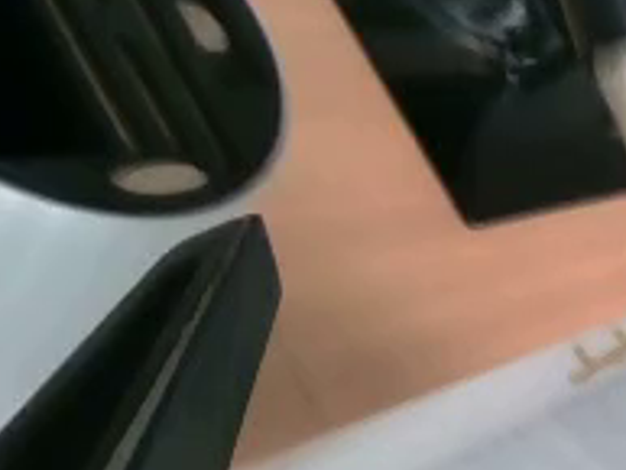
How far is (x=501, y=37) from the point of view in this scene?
0.904m

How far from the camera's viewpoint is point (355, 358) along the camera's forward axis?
618mm

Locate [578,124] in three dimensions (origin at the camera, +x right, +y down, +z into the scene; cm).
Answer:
(23.4, -9.9, 91.7)

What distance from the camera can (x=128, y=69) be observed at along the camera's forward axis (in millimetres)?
337

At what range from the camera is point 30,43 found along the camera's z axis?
32.8 centimetres

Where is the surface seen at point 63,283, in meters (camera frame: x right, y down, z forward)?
(-0.069, 0.015, 0.334)

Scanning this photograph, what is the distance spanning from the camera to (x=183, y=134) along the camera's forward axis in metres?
0.335

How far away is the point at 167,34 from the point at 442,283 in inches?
15.15

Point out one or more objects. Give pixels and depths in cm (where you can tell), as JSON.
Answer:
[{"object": "utensil", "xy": [617, 50]}, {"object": "cooktop", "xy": [501, 50], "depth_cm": 89.5}]

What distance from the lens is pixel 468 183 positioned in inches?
30.81

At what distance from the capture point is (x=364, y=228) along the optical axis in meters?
0.683

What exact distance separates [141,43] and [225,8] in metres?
0.043

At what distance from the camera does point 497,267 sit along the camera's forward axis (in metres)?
0.750
